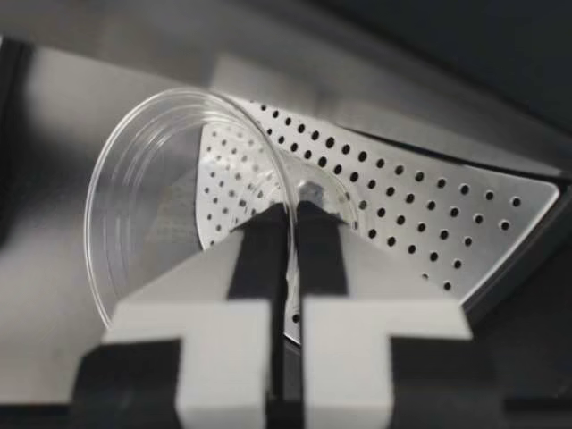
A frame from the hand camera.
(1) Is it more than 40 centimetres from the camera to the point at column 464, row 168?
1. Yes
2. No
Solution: 2.
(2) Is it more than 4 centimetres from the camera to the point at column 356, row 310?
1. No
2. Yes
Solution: 2.
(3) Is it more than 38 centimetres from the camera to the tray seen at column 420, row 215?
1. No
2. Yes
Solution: 1.
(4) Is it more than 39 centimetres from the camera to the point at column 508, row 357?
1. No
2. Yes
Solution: 1.
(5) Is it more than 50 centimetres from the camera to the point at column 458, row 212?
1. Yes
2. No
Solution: 2.
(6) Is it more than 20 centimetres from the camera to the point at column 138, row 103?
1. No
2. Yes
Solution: 2.
